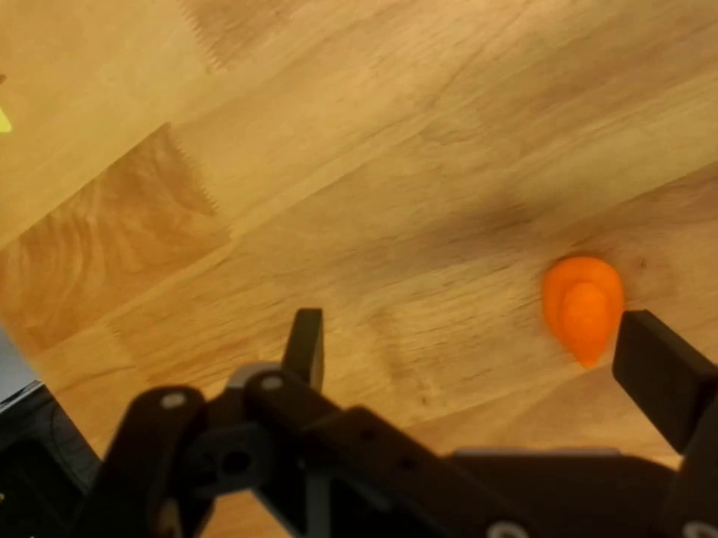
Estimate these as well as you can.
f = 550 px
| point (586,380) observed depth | 29.4 centimeters |
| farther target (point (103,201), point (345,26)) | Point (103,201) |
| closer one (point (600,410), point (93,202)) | Point (600,410) |
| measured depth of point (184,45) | 29.8 centimeters |
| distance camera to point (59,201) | 36.4 centimeters |
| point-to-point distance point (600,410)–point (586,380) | 2.0 centimeters |
